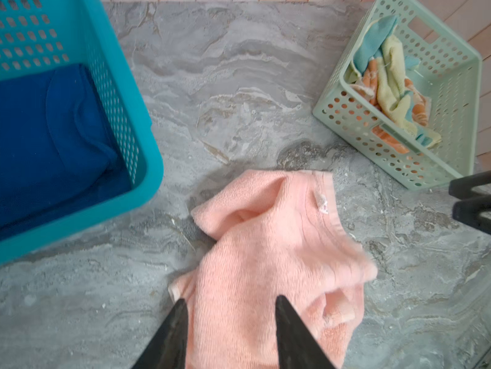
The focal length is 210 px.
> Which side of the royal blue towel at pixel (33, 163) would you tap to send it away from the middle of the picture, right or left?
right
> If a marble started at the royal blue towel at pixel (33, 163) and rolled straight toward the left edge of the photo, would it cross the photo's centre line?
no
